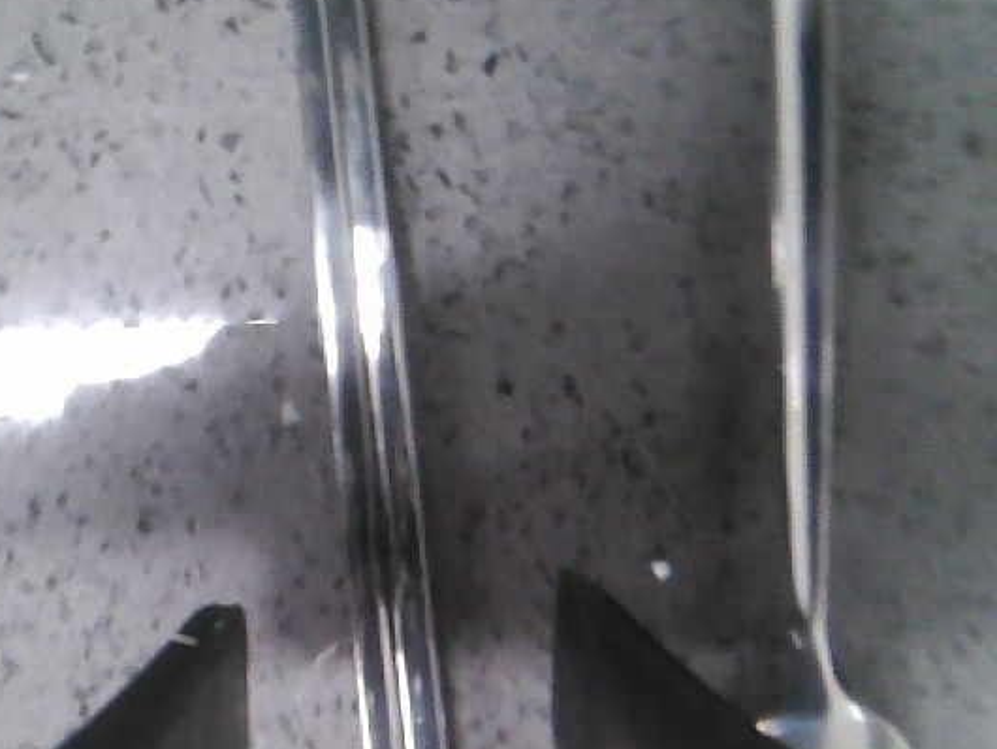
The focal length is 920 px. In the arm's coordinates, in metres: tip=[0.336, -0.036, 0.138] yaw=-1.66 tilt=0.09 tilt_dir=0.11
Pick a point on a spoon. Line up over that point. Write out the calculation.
Spoon: pixel (836, 731)
Spot straight below the gripper: (413, 594)
Gap right in the image ~ 0.064 m
Gap up in the image ~ -0.024 m
Image right, in the arm's axes = (cos(yaw), sin(yaw)) = (cos(-1.66), sin(-1.66)) = (-0.089, -0.996)
Image up, in the arm's axes = (-sin(yaw), cos(yaw)) = (0.996, -0.089)
Move = gap right * image right + gap up * image up = 0.064 * (-0.089, -0.996) + (-0.024) * (0.996, -0.089) = (-0.030, -0.062) m
New position = tip + move = (0.336, -0.036) + (-0.030, -0.062) = (0.306, -0.098) m
Distance to move = sqrt((-0.030)**2 + (-0.062)**2) = 0.069 m
Lined up before moving (within 0.02 m)? 0.069 >= 0.02, so no
